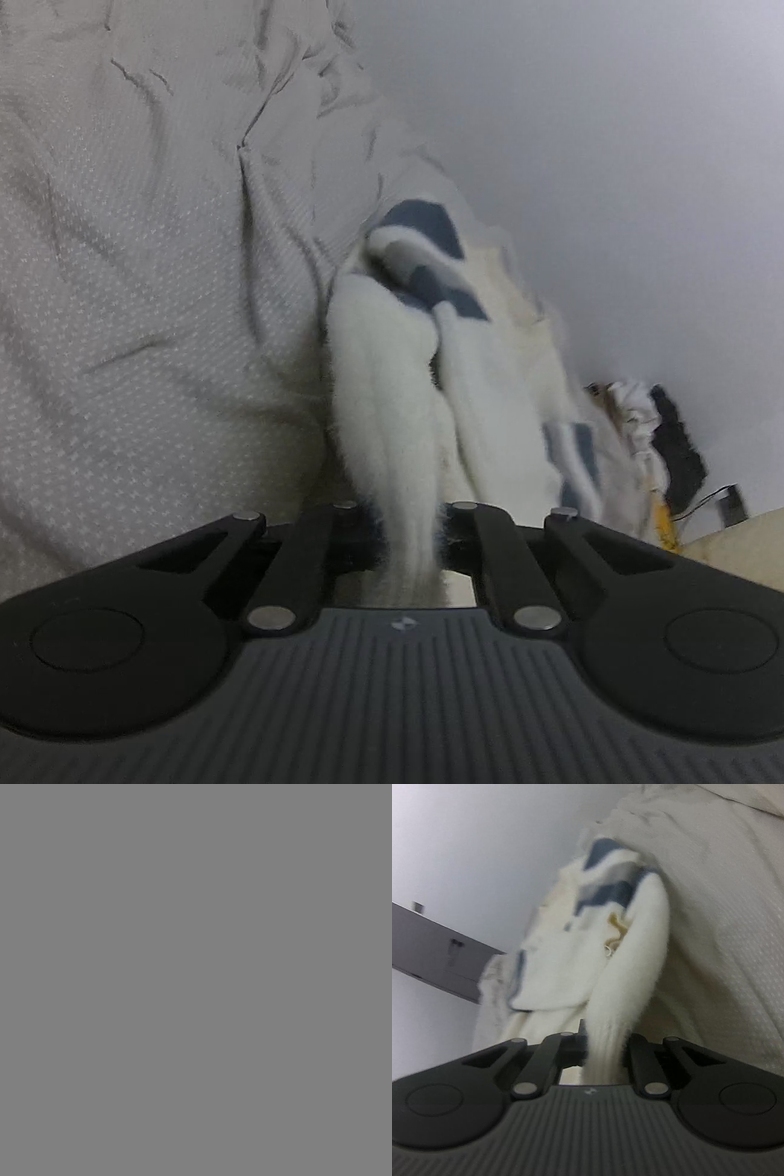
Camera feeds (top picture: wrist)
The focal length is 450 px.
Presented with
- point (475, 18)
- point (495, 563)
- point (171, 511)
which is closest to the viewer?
point (495, 563)

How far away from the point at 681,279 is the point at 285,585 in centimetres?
139.7

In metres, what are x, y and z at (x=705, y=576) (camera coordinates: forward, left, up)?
(0.061, -0.055, -0.032)

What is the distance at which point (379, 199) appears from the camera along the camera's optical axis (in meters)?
0.523

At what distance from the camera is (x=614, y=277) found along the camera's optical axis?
3.918ft

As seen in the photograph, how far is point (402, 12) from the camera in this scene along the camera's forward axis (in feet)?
3.233

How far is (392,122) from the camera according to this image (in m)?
0.675

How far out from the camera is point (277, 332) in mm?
312

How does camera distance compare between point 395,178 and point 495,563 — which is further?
point 395,178

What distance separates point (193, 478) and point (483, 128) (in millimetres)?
1233

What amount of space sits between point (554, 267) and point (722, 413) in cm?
78.5

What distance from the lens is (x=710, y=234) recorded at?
1009 millimetres

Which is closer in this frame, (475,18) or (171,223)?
(171,223)

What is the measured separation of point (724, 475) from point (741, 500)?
7.29 inches

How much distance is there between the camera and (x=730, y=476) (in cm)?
132.6

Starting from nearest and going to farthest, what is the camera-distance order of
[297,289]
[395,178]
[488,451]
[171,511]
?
[171,511], [297,289], [488,451], [395,178]

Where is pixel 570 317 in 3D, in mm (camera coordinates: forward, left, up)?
(1309, -545, 227)

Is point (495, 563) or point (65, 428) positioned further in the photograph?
point (65, 428)

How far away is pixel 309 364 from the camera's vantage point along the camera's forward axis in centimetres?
32.6

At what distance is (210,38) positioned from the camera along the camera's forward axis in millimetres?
362

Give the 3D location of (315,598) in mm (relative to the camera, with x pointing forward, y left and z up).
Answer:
(68, 13, -34)

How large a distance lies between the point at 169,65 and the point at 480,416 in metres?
0.447

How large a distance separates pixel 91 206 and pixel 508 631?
0.305 meters
